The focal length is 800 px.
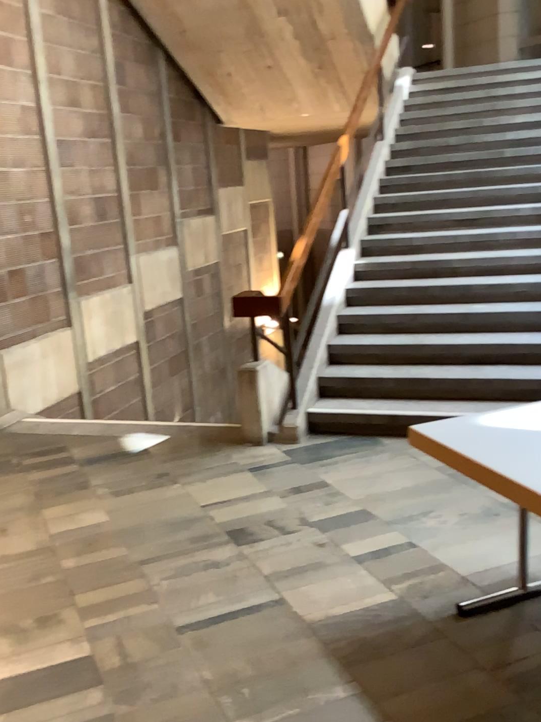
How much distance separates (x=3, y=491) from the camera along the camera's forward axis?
4.50m

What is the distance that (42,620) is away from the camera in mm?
3128

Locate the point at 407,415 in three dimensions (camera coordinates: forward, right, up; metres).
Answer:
(4.93, 0.84, -0.33)

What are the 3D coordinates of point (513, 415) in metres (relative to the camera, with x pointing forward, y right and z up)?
(2.89, 0.87, -0.19)

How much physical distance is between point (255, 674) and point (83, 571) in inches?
44.6

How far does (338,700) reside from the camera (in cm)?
253

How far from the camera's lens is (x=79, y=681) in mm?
2717

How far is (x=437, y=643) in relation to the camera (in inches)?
110

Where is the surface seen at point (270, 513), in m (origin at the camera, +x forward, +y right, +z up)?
(3.99, 0.00, -0.76)

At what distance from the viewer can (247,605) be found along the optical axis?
3143 mm

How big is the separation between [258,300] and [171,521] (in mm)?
1604

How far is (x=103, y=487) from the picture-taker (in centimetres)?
447

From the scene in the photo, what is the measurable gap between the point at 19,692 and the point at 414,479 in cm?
231

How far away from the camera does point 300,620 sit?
9.86ft

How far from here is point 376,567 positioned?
3.38 meters
